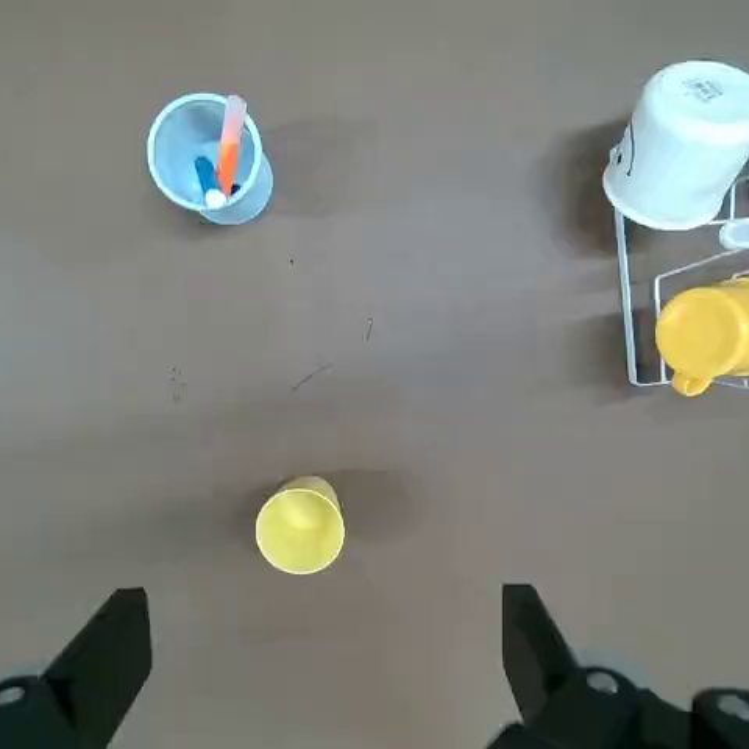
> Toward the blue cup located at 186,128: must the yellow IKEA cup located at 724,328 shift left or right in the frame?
left
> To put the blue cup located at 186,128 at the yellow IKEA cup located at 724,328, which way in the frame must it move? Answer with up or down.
down
